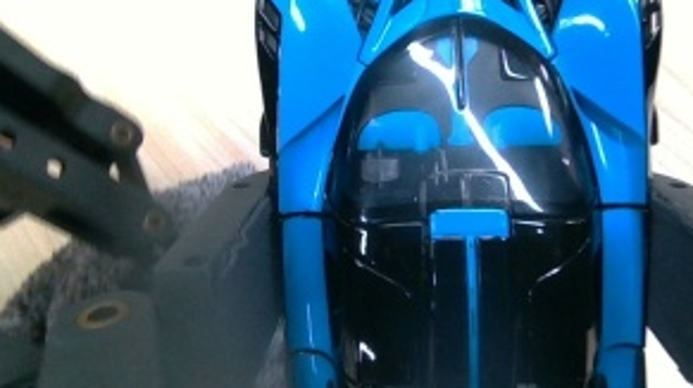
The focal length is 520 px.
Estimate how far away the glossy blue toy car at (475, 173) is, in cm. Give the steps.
Actual size ≈ 5.4 cm
Edge pixels: (277, 173), (648, 173)
Size in pixels = 648 − 277 = 371 px
Depth = focal length × actual size ÷ size in pixels = 520 × 5.4 ÷ 371 = 7.6 cm
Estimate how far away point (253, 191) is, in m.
0.08
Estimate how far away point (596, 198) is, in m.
0.07
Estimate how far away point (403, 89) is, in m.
0.07
